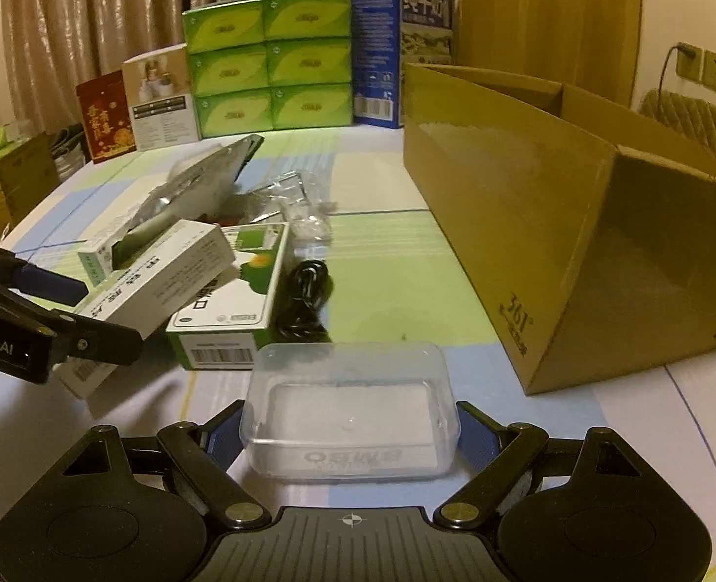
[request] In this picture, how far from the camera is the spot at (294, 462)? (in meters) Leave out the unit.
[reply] 0.108
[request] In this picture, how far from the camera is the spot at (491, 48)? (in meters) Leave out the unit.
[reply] 0.613
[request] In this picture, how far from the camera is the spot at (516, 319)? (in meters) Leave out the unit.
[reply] 0.183
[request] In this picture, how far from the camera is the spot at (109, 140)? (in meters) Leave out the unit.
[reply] 0.536
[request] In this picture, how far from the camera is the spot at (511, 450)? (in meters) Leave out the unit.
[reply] 0.077
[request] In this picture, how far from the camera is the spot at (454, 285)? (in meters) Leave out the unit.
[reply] 0.253
